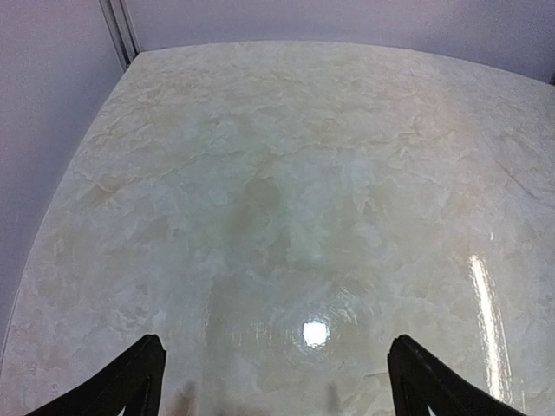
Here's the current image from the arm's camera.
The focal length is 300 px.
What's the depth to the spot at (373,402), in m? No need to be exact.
0.15 m
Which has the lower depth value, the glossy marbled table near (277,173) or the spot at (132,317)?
the spot at (132,317)
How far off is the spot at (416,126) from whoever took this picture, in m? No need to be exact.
0.30 m
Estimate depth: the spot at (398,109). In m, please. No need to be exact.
0.31 m
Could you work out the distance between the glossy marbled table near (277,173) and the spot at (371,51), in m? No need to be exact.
0.28 m
